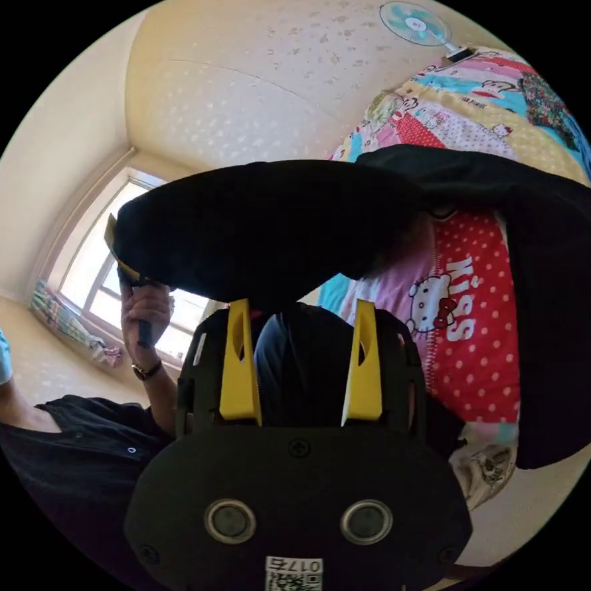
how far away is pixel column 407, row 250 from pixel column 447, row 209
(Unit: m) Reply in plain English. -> The direct distance between pixel column 447, row 209 and pixel column 407, row 250 works out to 0.098 metres.
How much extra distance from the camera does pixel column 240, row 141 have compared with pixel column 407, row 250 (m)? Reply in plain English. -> The extra depth of pixel column 240, row 141 over pixel column 407, row 250 is 1.050 metres.
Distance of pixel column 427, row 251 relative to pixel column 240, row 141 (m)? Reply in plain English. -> Pixel column 427, row 251 lies at a distance from pixel column 240, row 141 of about 1.837 metres.
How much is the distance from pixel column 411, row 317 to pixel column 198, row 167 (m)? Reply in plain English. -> The segment joining pixel column 411, row 317 and pixel column 198, row 167 has a length of 2.364 metres.
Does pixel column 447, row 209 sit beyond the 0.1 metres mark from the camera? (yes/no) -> Yes.
